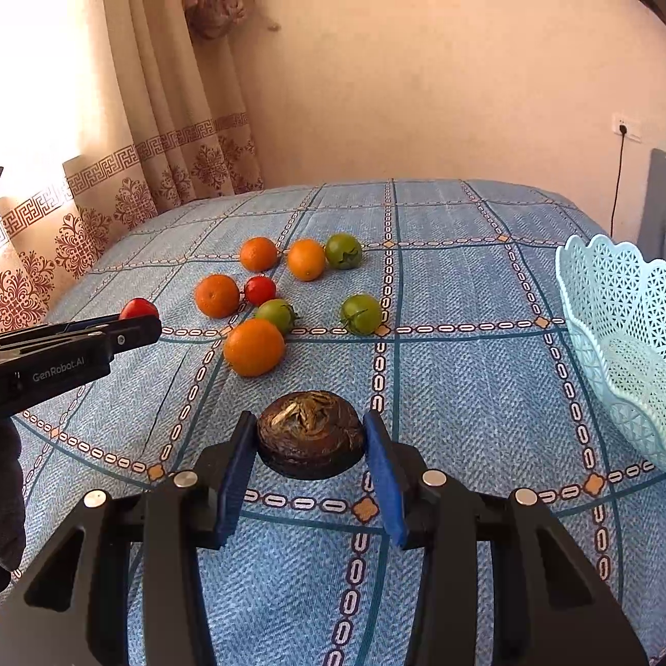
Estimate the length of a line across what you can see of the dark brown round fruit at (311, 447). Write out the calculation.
Physical size ≈ 3.3 cm
Endpoints: (311, 390), (311, 480)
Size in pixels = 480 - 390 = 90 px
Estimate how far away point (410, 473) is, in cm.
8.0
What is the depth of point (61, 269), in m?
0.457
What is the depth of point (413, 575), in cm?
10.5
